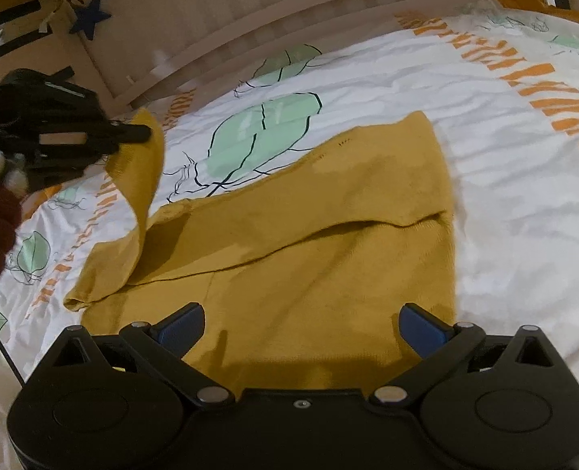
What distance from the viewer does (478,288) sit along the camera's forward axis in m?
0.14

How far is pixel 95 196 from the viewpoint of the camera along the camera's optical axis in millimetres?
650

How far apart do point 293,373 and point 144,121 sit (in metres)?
0.20

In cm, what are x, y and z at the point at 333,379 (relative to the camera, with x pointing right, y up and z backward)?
(2.1, -7.0, -13.3)

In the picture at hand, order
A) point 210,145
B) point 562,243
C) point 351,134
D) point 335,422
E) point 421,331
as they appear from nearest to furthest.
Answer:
point 335,422
point 421,331
point 562,243
point 351,134
point 210,145

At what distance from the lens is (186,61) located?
1.04 metres

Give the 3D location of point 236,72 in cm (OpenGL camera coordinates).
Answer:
(-18.7, 56.3, -92.5)

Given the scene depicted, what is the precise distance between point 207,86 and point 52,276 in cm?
81.5

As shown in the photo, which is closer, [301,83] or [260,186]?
[260,186]

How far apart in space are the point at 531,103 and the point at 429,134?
0.14m

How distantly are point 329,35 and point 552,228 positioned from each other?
35.90 inches

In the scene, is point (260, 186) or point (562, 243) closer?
point (562, 243)

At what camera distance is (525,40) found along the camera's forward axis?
31.4cm

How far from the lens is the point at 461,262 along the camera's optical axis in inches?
5.99

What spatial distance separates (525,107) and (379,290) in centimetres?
26.1

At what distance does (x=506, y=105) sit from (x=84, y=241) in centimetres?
73.8

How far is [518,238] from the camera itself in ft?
0.47

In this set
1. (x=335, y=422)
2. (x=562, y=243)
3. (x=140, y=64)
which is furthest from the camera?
(x=140, y=64)

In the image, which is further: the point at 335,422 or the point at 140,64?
the point at 140,64

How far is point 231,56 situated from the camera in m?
1.04

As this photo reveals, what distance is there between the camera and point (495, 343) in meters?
0.07

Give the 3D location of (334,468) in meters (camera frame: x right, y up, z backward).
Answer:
(0.007, -0.038, -0.038)

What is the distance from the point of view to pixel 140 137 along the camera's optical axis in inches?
7.72
